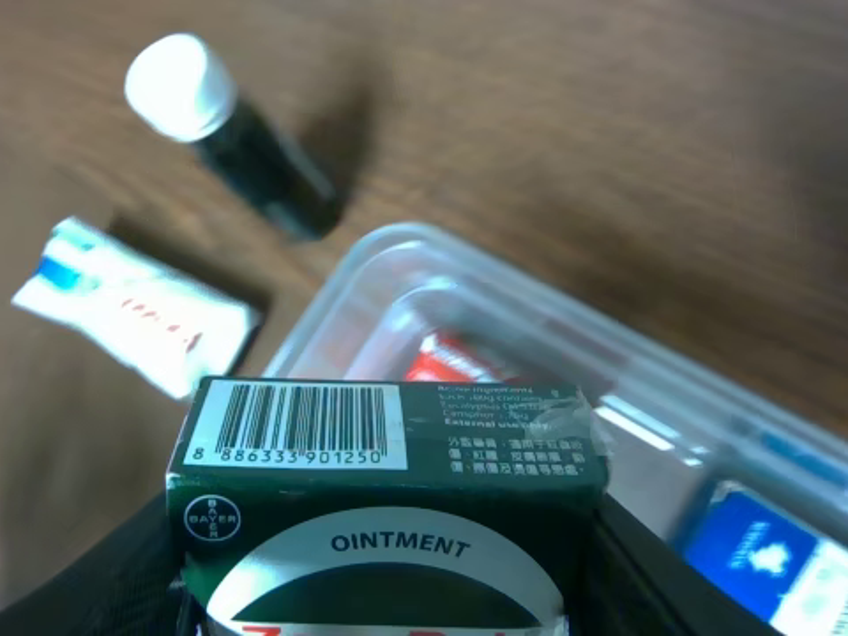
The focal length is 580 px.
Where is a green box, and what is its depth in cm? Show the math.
Location: (382, 502)
Edge pixels: (168, 504), (592, 513)
Size in pixels = sqrt((592 - 168)^2 + (513 - 504)^2) = 424 px
Physical size ≈ 5.3 cm
Depth = focal length * physical size / size in pixels = 580 * 5.3 / 424 = 7.2 cm
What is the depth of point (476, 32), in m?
0.291
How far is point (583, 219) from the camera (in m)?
0.252
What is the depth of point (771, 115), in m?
0.239
